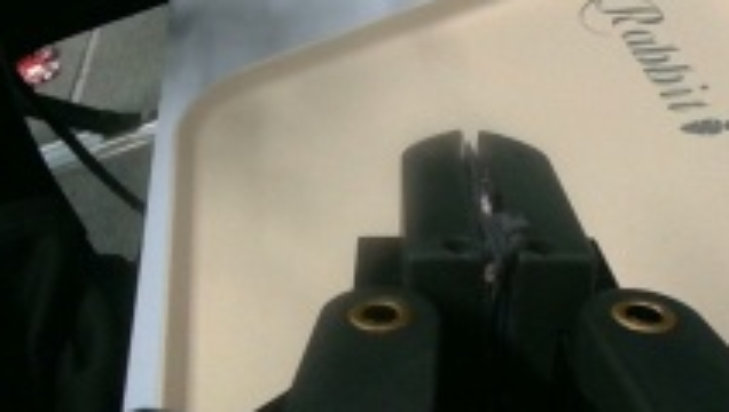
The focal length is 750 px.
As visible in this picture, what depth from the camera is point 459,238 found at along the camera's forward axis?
0.274 feet

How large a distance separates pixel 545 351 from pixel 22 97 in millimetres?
587

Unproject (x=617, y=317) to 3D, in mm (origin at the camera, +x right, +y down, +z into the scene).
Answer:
(25, 11, 73)

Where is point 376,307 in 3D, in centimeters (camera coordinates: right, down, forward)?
(0.1, 1.0, 7.7)

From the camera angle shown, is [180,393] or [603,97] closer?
[180,393]

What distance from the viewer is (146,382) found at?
28.7 cm

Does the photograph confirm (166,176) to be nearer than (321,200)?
No

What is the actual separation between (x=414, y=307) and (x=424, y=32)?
0.304 m

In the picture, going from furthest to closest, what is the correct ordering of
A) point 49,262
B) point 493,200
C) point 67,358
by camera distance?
point 49,262 > point 67,358 > point 493,200

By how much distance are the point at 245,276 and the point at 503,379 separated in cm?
22.9

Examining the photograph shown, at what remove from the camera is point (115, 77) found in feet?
5.559

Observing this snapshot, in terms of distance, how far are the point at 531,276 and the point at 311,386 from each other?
0.088 ft

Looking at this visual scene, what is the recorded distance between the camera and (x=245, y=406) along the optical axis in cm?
26.4

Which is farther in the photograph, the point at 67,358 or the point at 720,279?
the point at 67,358

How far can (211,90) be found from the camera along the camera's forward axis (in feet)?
1.233

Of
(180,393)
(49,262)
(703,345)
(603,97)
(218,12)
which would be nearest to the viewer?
(703,345)

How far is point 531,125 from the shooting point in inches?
11.90

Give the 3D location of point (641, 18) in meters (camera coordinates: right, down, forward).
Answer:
(0.122, -0.082, 0.319)

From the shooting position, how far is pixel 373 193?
0.308 meters

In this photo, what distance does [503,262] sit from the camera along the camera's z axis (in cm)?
8.1

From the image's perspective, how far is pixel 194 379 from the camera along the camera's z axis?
27.9cm

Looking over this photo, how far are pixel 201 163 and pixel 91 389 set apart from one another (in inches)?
4.34
